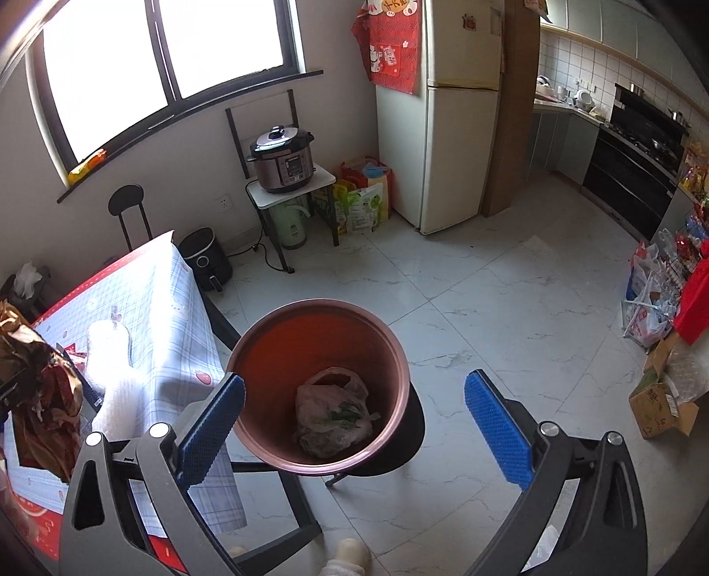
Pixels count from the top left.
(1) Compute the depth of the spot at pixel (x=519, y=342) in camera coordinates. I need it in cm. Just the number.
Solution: 108
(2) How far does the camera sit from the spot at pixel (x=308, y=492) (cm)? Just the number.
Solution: 79
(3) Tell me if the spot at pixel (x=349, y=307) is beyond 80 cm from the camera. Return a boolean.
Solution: False
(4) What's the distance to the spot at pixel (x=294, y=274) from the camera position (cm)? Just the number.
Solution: 144
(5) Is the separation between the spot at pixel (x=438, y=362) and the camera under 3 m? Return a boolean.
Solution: True
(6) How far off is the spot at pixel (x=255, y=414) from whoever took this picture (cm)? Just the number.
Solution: 37
